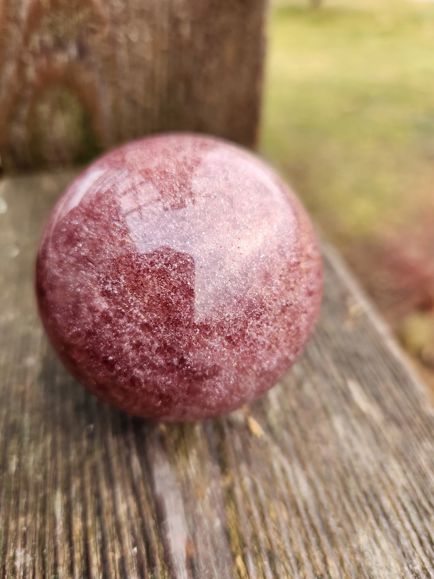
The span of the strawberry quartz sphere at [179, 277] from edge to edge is 6.0cm.
